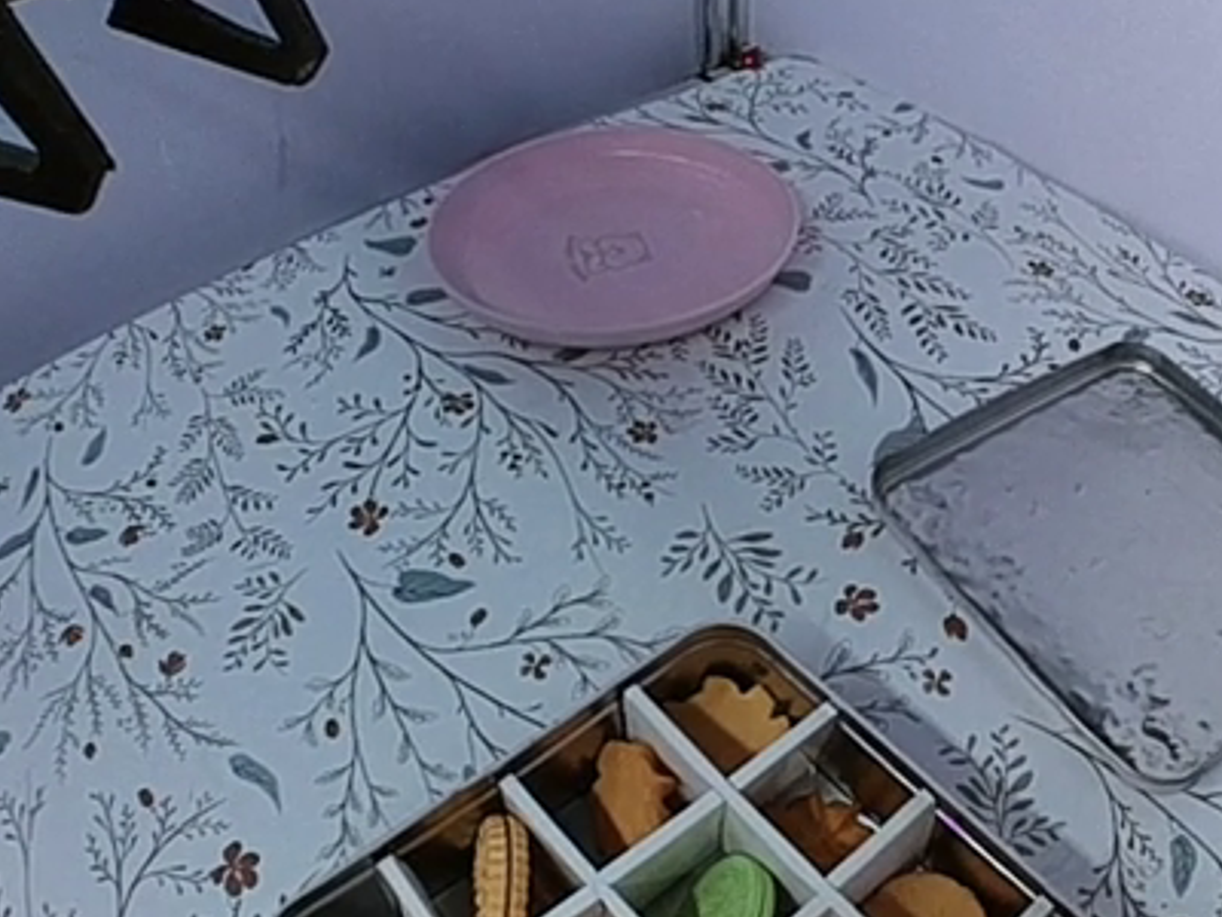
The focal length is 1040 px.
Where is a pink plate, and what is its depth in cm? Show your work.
Location: (594, 236)
Edge pixels: (429, 238), (792, 238)
Span in pixels = 792 − 429 = 363 px
Real span ≈ 19.4 cm
Depth = focal length × real span / span in pixels = 1040 × 19.4 / 363 = 55.6 cm
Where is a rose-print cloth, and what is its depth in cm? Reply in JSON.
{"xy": [267, 563], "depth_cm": 41.0}
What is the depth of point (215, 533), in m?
0.423
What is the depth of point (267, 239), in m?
0.628
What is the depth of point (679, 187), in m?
0.586
